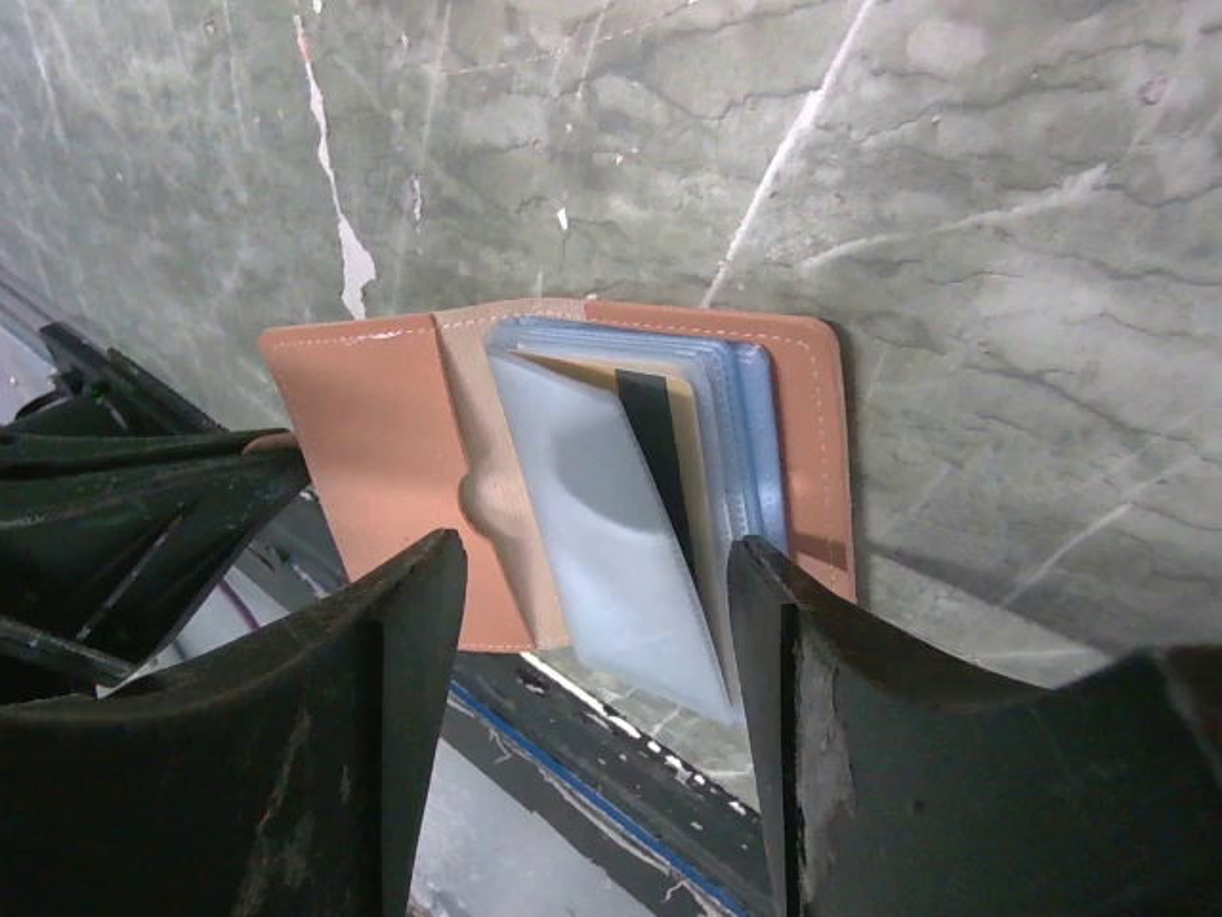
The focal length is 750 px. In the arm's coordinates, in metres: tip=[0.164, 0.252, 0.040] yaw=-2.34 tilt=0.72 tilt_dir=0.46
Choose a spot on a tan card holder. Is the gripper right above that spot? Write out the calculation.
Tan card holder: at (392, 402)
Where the gripper would land: (640, 512)
Error right in the image ≈ -0.076 m
Error up in the image ≈ -0.002 m
Image right, in the arm's axes = (cos(yaw), sin(yaw)) = (cos(-2.34), sin(-2.34)) = (-0.696, -0.718)
Image up, in the arm's axes = (-sin(yaw), cos(yaw)) = (0.718, -0.696)
Move = error right × image right + error up × image up = -0.076 × (-0.696, -0.718) + (-0.002) × (0.718, -0.696) = (0.051, 0.056) m
Goal = tip + move = (0.164, 0.252) + (0.051, 0.056) = (0.215, 0.308) m
Distance to move = √(0.051² + 0.056²) = 0.076 m
Lined up (within 0.02 m)? 0.076 ≥ 0.02, so no
